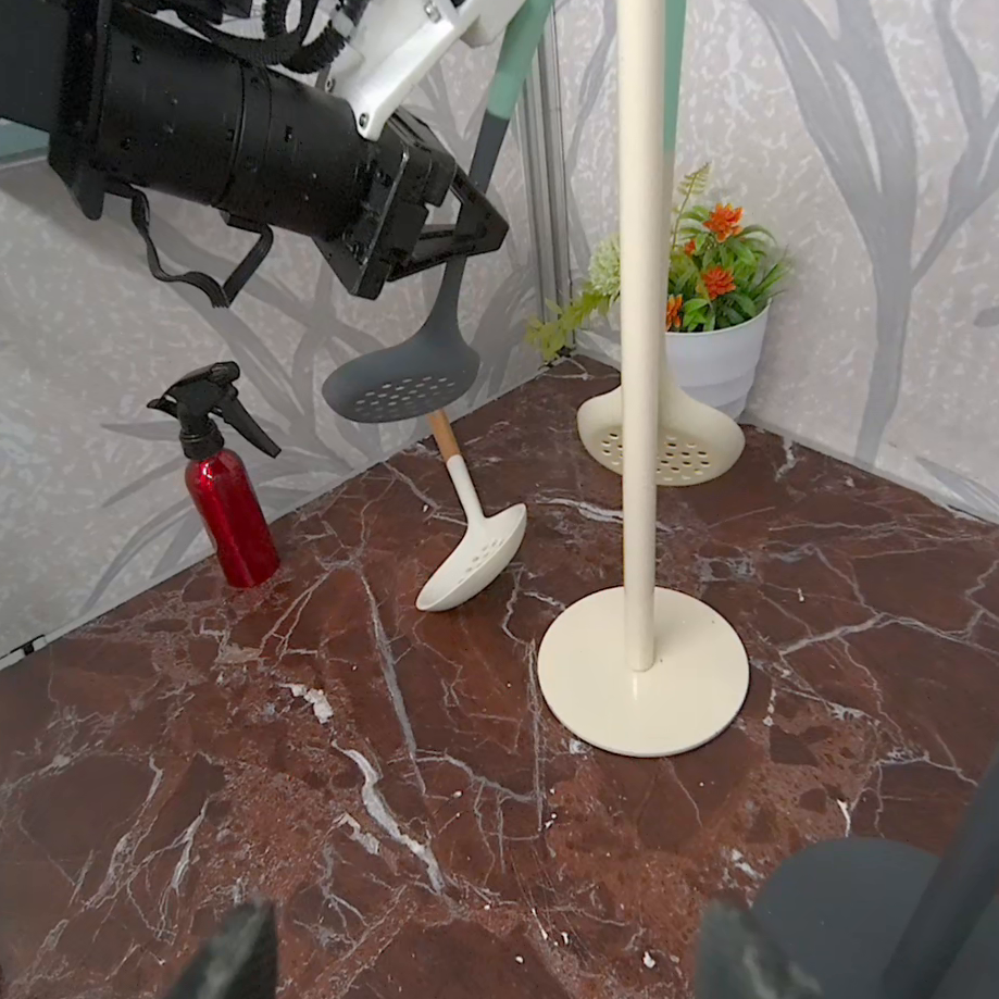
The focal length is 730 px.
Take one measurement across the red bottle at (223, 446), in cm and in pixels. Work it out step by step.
Actual size ≈ 17.4 cm
Edge pixels: (191, 374), (277, 568)
Size in the image = √((277 − 191)² + (568 − 374)²) = 212 px
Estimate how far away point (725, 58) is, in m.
0.611
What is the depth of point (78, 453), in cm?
65.3
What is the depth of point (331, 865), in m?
0.428
